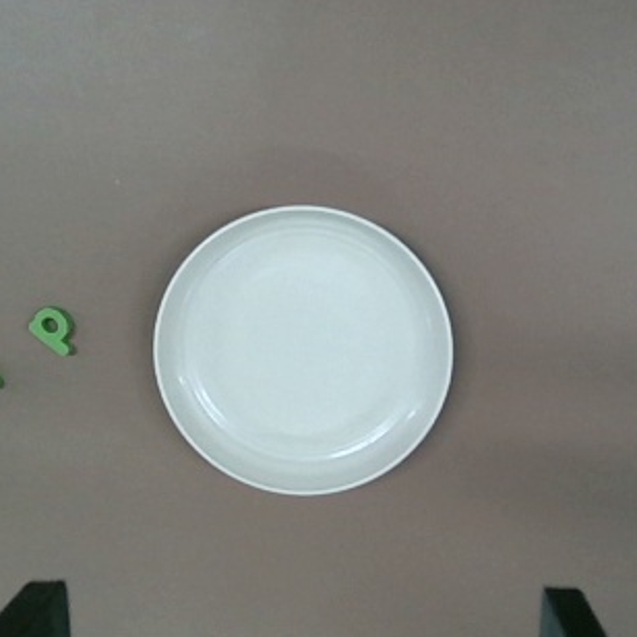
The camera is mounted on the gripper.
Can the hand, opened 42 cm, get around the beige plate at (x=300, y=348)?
yes
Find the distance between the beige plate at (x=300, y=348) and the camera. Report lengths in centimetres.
~55.1 cm
